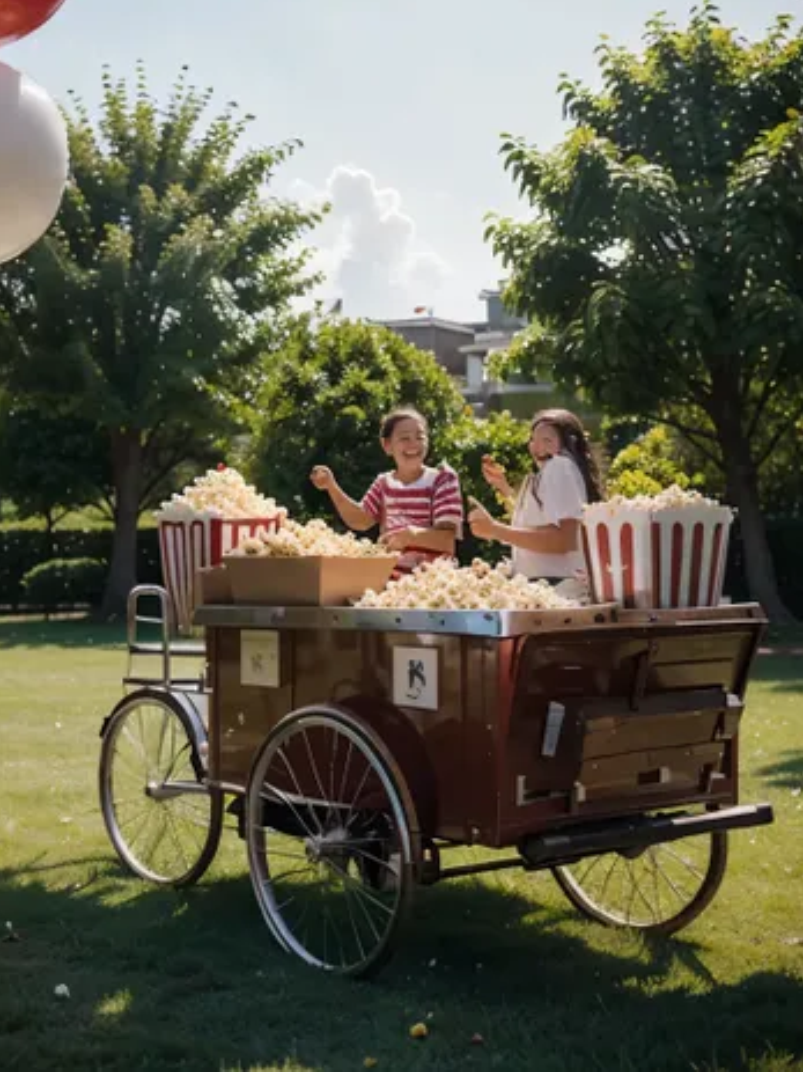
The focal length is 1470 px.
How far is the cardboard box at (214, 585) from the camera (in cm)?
580.9
